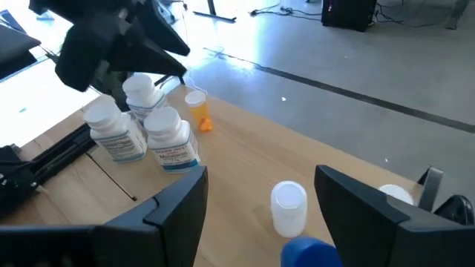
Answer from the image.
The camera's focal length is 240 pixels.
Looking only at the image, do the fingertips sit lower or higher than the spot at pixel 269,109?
Lower

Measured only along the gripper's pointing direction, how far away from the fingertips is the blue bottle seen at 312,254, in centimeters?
1.8 centimeters

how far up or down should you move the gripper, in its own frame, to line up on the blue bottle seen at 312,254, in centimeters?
Down by 6.7 centimeters

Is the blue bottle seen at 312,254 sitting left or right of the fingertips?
Right

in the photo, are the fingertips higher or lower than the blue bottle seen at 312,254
Higher

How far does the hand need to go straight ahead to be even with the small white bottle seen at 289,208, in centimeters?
7.1 centimeters

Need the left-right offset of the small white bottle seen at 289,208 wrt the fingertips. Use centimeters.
Right by 2.8 centimeters

